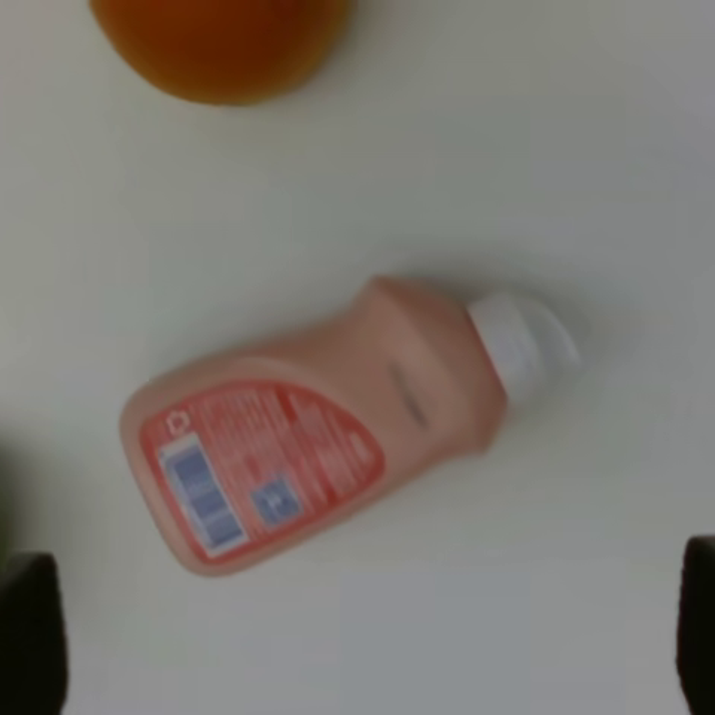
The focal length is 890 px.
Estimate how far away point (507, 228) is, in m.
0.247
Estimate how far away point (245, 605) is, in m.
0.262
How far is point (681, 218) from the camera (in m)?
0.242
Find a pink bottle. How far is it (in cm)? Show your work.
Position in the image: (258, 446)
Edge pixels: (146, 501), (541, 305)
Size in pixels = √((541 − 146)² + (501 − 305)²) = 441 px
Real size ≈ 11.7 cm
Distance = focal length × real size ÷ size in pixels = 890 × 11.7 ÷ 441 = 23.6 cm
